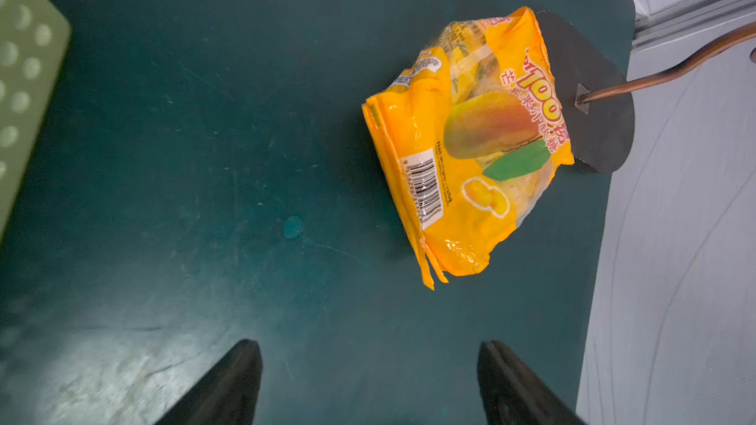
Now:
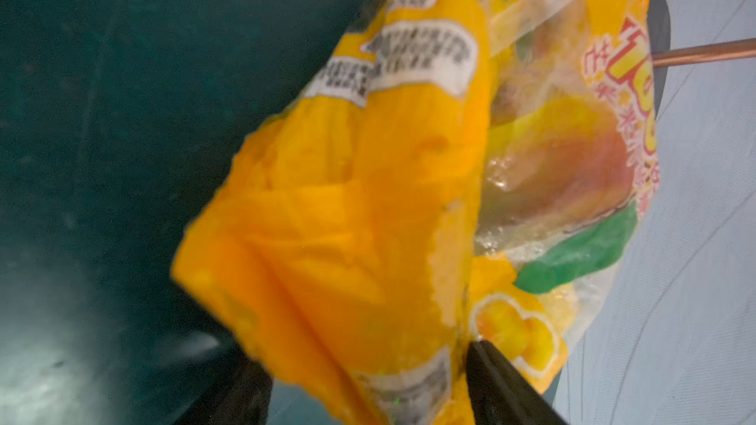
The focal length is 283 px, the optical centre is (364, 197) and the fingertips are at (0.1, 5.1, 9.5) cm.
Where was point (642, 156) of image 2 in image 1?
[543, 120]
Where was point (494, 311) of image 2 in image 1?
[474, 186]
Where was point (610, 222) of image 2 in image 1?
[528, 148]
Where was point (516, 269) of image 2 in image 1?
[482, 167]
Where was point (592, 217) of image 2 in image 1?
[516, 144]
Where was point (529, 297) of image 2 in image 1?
[491, 181]
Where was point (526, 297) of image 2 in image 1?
[489, 180]
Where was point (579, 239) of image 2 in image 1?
[512, 156]
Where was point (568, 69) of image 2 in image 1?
[492, 81]
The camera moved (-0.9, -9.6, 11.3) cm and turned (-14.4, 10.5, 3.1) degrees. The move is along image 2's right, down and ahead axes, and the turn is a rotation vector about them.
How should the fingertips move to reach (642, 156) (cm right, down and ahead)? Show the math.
Match in image 1: (543, 120)
Lens distortion: small
Corrected for the turn = (543, 120) rotated by (14.4, -10.5, -3.1) degrees = (485, 39)
Parallax in x = 485 - 642 = -157 px
Pixels from centre = 485 - 364 = 121 px
Depth = (focal length × move right - pixels from centre × move ahead) / parallax = (283 × (-0.9) - 121 × 11.3) / (-157) = (-254.7 - 1367.3) / (-157) = -1622 / (-157) = 10.3 cm
Right of the camera = (x - centre x) × depth / focal length = (642 - 364) × 10.3 / 283 = 10.1 cm
Down from the camera = (y - centre y) × depth / focal length = (156 - 197) × 10.3 / 283 = -1.5 cm
From the fingertips = (right, down, depth) - fingertips = (10.1, -1.5, 10.3) - (0.1, 5.1, 9.5) = (10.0, -6.6, 0.8) cm
Would the fingertips close on that exact spot? no
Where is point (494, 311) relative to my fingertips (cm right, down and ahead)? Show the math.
Match in image 1: (474, 186)
Lens distortion: small
Corrected for the turn = (474, 186) rotated by (14.4, -10.5, -3.1) degrees = (418, 110)
Parallax in y = 110 - 311 = -201 px
Pixels from centre = 110 - 197 = -87 px
Depth = (focal length × move down - pixels from centre × move ahead) / parallax = (283 × (-9.6) - (-87) × 11.3) / (-201) = (-2716.8 - (-983.1)) / (-201) = -1733.7 / (-201) = 8.6 cm
Right of the camera ≈ 4.0 cm
Down from the camera ≈ 3.3 cm
From the fingertips = (right, down, depth) - fingertips = (4.0, 3.3, 8.6) - (0.1, 5.1, 9.5) = (3.9, -1.8, -0.9) cm
Would the fingertips close on that exact spot? no
